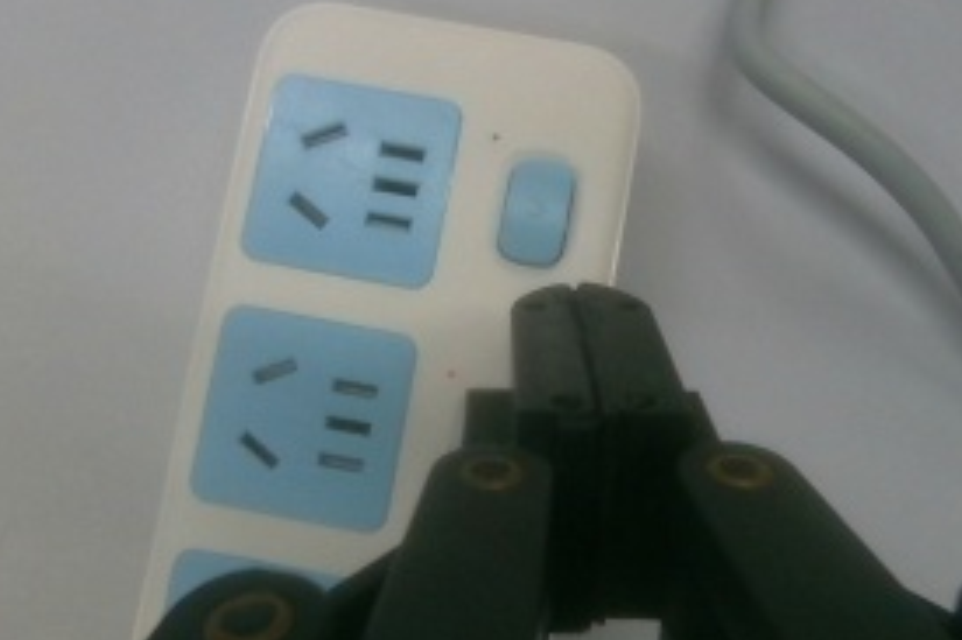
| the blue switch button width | 1.1 cm |
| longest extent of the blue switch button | 1.9 cm |
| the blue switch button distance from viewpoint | 13.5 cm |
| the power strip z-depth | 13.2 cm |
